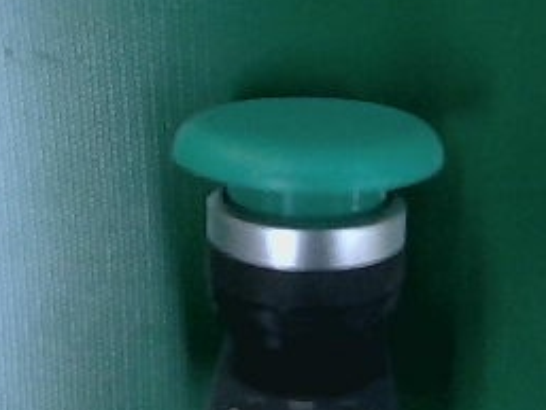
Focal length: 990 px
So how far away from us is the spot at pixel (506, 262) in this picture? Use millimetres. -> ~164 millimetres
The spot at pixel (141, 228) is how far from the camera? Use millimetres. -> ~165 millimetres
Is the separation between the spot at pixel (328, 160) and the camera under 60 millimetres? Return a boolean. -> False
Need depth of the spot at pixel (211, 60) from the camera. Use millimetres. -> ~158 millimetres
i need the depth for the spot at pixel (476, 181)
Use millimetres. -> ~161 millimetres
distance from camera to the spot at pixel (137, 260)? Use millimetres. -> ~166 millimetres
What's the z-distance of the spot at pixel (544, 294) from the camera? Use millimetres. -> ~165 millimetres
